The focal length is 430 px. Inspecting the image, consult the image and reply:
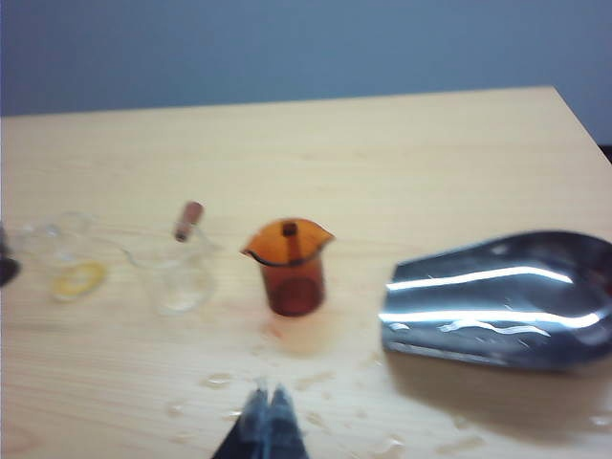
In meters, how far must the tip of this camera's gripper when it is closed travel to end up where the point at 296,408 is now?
0.208

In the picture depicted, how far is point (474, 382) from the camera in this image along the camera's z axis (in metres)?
0.289

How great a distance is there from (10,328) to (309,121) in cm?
45.4

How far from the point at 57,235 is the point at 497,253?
0.449 m

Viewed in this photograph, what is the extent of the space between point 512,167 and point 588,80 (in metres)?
0.285

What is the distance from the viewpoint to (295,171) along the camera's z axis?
0.544 metres

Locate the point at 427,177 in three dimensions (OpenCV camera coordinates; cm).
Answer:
(13.3, -5.8, 49.8)

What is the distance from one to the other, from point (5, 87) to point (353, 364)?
0.840 m

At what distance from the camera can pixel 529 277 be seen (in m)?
0.318

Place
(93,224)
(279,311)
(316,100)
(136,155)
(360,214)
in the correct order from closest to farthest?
(279,311) → (360,214) → (93,224) → (136,155) → (316,100)

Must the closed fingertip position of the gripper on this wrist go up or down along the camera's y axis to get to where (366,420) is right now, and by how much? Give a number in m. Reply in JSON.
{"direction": "down", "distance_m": 0.084}

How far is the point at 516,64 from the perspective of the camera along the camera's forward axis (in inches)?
25.64

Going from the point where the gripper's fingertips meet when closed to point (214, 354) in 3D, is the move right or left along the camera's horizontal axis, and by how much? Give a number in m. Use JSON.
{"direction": "left", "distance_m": 0.064}

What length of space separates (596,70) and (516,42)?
126 mm

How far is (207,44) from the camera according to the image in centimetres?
69.7

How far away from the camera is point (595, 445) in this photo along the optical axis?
249 millimetres

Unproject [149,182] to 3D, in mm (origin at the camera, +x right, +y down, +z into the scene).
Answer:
(-208, -59, 561)

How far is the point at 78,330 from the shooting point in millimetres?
365

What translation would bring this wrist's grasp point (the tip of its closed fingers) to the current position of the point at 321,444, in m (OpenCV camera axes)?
(0.015, 0.095, 0.171)

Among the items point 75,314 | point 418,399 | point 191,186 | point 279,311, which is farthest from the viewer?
point 191,186

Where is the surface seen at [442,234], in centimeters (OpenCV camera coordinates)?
(12.5, 0.6, 41.5)

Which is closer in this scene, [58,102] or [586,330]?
[586,330]

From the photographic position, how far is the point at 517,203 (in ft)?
1.446

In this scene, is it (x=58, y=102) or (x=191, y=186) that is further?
(x=58, y=102)

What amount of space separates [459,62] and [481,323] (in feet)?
1.581

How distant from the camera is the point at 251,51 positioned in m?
0.694

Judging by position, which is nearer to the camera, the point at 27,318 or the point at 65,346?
the point at 65,346
